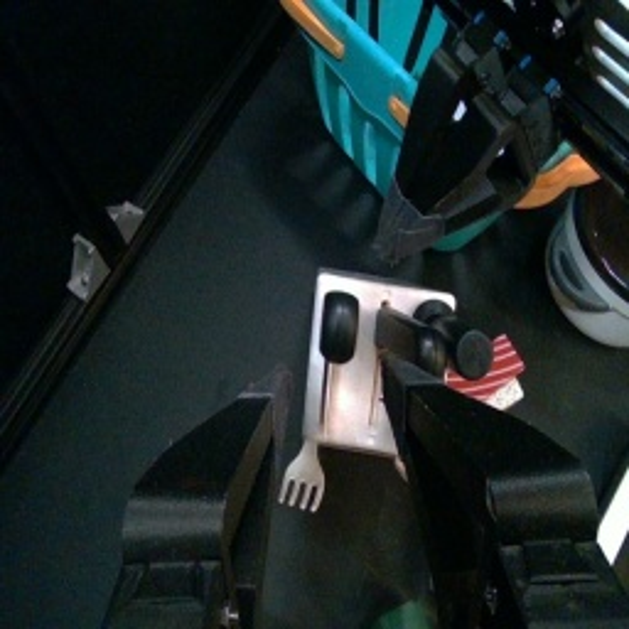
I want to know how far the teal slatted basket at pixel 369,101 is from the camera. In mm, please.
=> 275
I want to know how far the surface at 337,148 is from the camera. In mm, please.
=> 377
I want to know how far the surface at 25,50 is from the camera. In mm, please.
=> 209
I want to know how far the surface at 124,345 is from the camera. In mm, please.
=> 303
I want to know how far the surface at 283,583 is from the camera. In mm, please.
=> 252
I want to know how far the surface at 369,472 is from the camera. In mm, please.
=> 277
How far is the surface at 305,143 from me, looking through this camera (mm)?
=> 378
